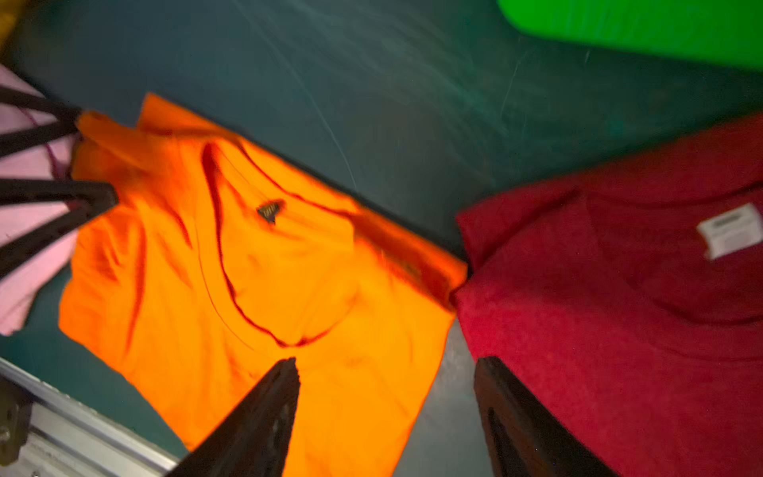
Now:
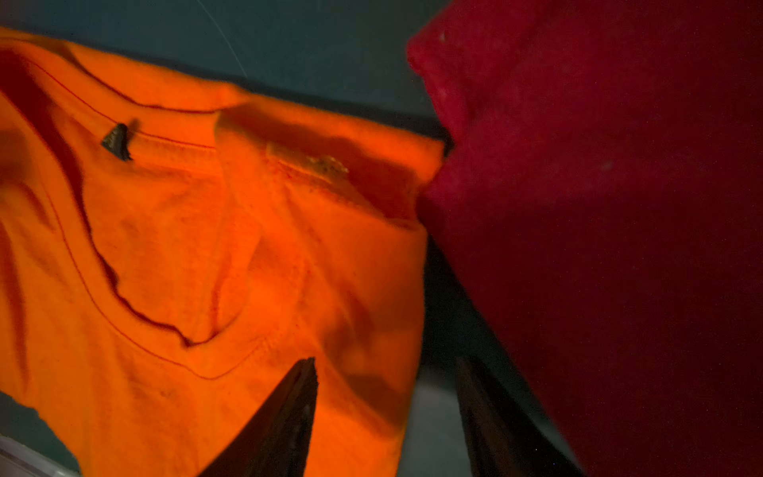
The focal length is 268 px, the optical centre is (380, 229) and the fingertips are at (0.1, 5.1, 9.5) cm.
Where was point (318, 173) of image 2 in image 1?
[408, 273]
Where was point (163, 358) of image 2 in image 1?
[256, 351]
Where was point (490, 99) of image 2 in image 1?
[492, 255]
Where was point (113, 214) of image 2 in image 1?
[243, 249]
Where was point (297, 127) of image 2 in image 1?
[392, 238]
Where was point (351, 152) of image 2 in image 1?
[419, 259]
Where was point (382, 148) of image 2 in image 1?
[436, 261]
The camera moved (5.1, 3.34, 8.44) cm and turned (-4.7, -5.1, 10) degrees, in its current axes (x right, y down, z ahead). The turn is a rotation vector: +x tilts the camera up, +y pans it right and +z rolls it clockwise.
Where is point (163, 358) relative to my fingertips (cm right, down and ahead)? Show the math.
Same point in image 1: (256, 351)
Lens distortion: small
Corrected for the turn = (256, 351) rotated by (4.7, 5.1, -10) degrees = (307, 338)
Parallax in x = 307 − 163 = 144 px
Pixels from centre = 307 − 380 = -73 px
Depth = (focal length × move right − pixels from centre × move ahead) ÷ parallax = (268 × 5.1 − (-73) × 8.44) ÷ 144 = (1366.8 − (-616.12)) ÷ 144 = 1982.92 ÷ 144 = 13.8 cm
Right of the camera ≈ -11.2 cm
Down from the camera ≈ 6.2 cm
From the fingertips = (right, down, depth) − fingertips = (-11.2, 6.2, 13.8) − (0.1, 5.1, 9.5) = (-11.3, 1.1, 4.3) cm
Is that point where the fingertips would close? no
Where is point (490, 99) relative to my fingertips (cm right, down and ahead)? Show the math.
Same point in image 1: (492, 255)
Lens distortion: small, but non-square pixels can throw off triangulation
Depth ≈ 8.2 cm
Right of the camera ≈ 3.4 cm
Down from the camera ≈ -3.7 cm
From the fingertips = (right, down, depth) − fingertips = (3.4, -3.7, 8.2) − (0.1, 5.1, 9.5) = (3.3, -8.8, -1.3) cm
Is that point where the fingertips would close? no
